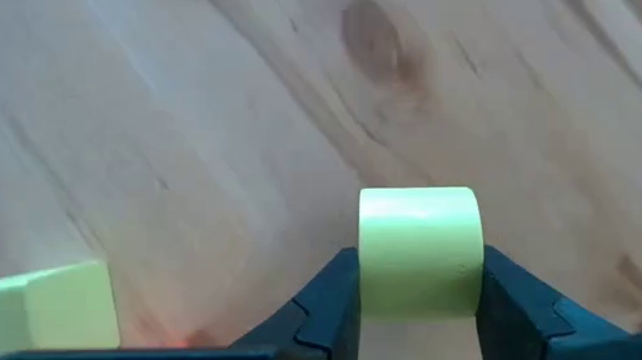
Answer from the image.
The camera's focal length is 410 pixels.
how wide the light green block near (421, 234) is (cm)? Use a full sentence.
To grasp the light green block near (421, 234), the gripper must open about 2.8 centimeters.
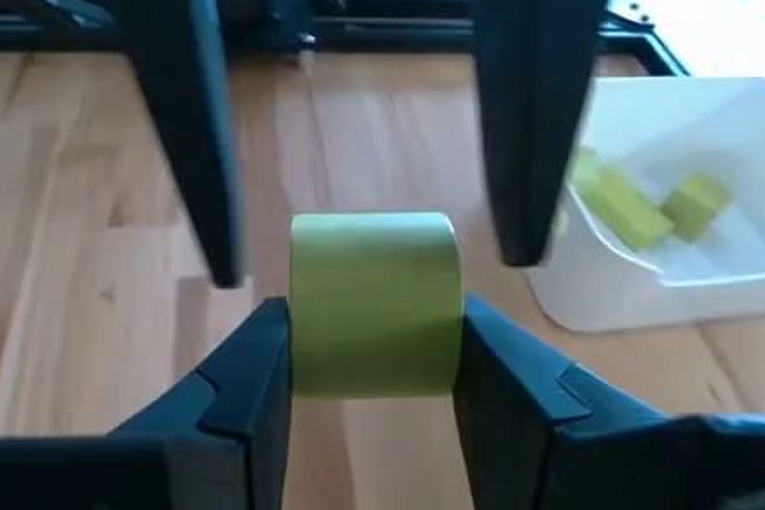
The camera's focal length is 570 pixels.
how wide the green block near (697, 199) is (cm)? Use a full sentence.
To grasp the green block near (697, 199), the gripper must open about 3.2 centimeters.
